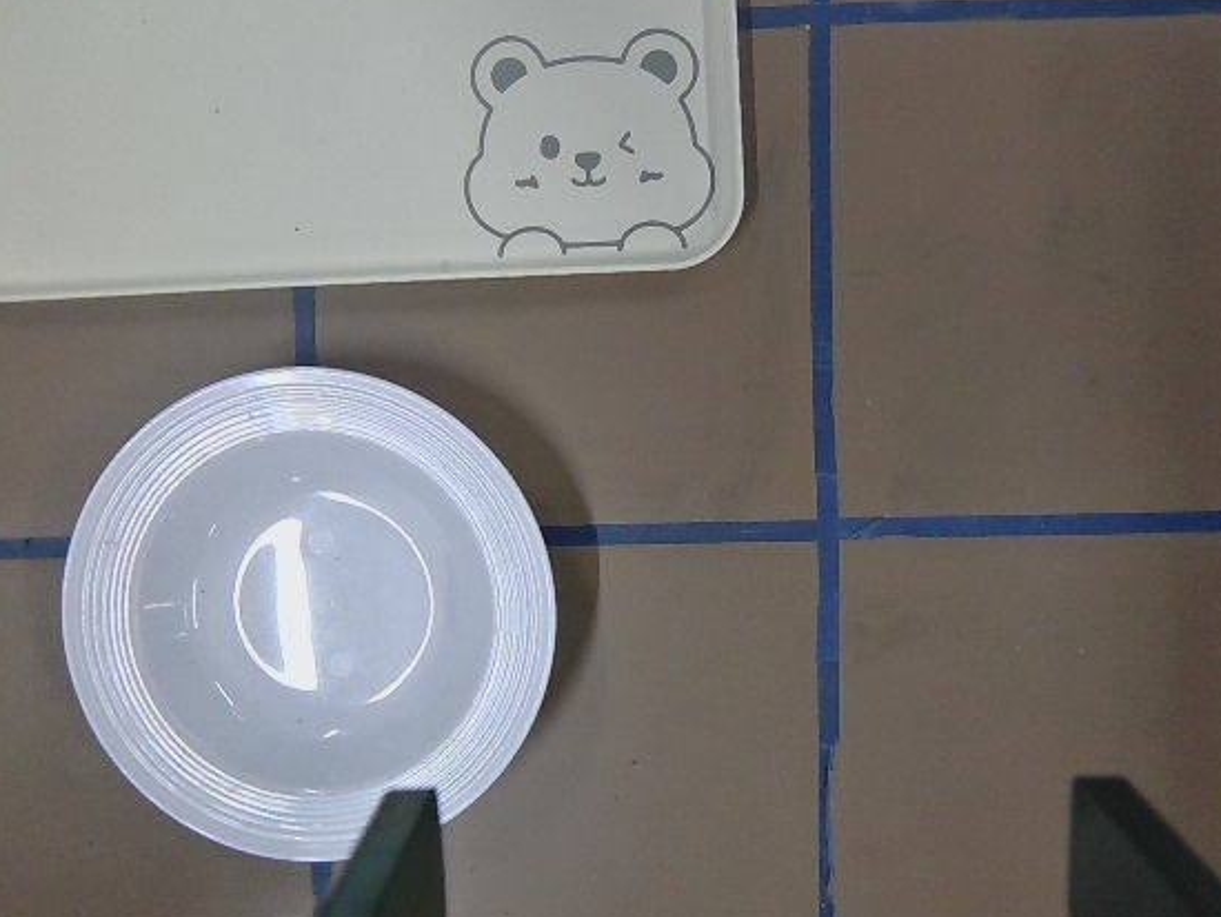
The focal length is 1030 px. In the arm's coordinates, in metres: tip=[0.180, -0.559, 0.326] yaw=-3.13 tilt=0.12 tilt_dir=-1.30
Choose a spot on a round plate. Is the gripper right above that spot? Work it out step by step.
Round plate: at (309, 593)
Where the gripper would land: (723, 570)
Offset right in the picture ≈ -0.194 m
Offset up in the picture ≈ -0.007 m
Picture right, in the arm's axes = (cos(yaw), sin(yaw)) = (cos(-3.13), sin(-3.13)) = (-1.000, -0.012)
Picture up, in the arm's axes = (-sin(yaw), cos(yaw)) = (0.012, -1.000)
Move = offset right · picture right + offset up · picture up = -0.194 · (-1.000, -0.012) + (-0.007) · (0.012, -1.000) = (0.194, 0.009) m
Goal = tip + move = (0.180, -0.559) + (0.194, 0.009) = (0.374, -0.550) m
Length of the move = √(0.194² + 0.009²) = 0.194 m
Lined up (within 0.02 m)? 0.194 ≥ 0.02, so no
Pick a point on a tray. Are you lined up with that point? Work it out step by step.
Tray: at (220, 94)
Where the gripper would land: (723, 570)
Offset right in the picture ≈ -0.228 m
Offset up in the picture ≈ 0.226 m
Picture right, in the arm's axes = (cos(yaw), sin(yaw)) = (cos(-3.13), sin(-3.13)) = (-1.000, -0.012)
Picture up, in the arm's axes = (-sin(yaw), cos(yaw)) = (0.012, -1.000)
Move = offset right · picture right + offset up · picture up = -0.228 · (-1.000, -0.012) + 0.226 · (0.012, -1.000) = (0.231, -0.223) m
Goal = tip + move = (0.180, -0.559) + (0.231, -0.223) = (0.411, -0.782) m
Length of the move = √(0.231² + (-0.223)²) = 0.321 m
Lined up (within 0.02 m)? 0.321 ≥ 0.02, so no
